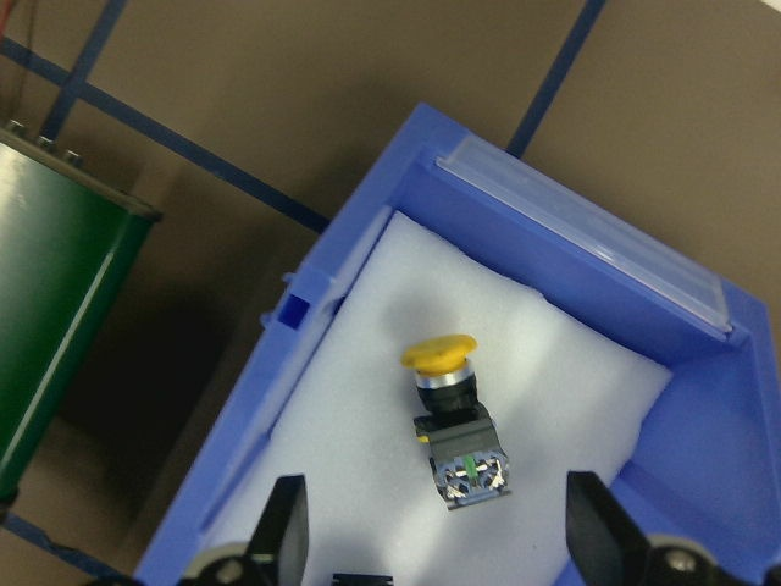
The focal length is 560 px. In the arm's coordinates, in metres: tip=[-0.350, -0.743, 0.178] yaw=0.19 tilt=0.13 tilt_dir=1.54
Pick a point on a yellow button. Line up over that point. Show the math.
Yellow button: at (437, 357)
Going straight down, the gripper lands at: (408, 407)
Gap right in the image ≈ 0.014 m
Gap up in the image ≈ 0.030 m
Image right, in the arm's axes = (cos(yaw), sin(yaw)) = (cos(0.19), sin(0.19)) = (0.982, 0.189)
Image up, in the arm's axes = (-sin(yaw), cos(yaw)) = (-0.189, 0.982)
Move = gap right × image right + gap up × image up = 0.014 × (0.982, 0.189) + 0.030 × (-0.189, 0.982) = (0.008, 0.032) m
New position = tip + move = (-0.350, -0.743) + (0.008, 0.032) = (-0.342, -0.711) m
Length of the move = √(0.008² + 0.032²) = 0.033 m
Lined up before moving (within 0.02 m)? 0.033 ≥ 0.02, so no
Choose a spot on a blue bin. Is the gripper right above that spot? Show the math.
Blue bin: at (701, 476)
Going straight down, the gripper lands at: (408, 407)
Gap right in the image ≈ 0.134 m
Gap up in the image ≈ -0.027 m
Image right, in the arm's axes = (cos(yaw), sin(yaw)) = (cos(0.19), sin(0.19)) = (0.982, 0.189)
Image up, in the arm's axes = (-sin(yaw), cos(yaw)) = (-0.189, 0.982)
Move = gap right × image right + gap up × image up = 0.134 × (0.982, 0.189) + (-0.027) × (-0.189, 0.982) = (0.137, -0.001) m
New position = tip + move = (-0.350, -0.743) + (0.137, -0.001) = (-0.213, -0.744) m
Length of the move = √(0.137² + (-0.001)²) = 0.137 m
Lined up (within 0.02 m)? 0.137 ≥ 0.02, so no
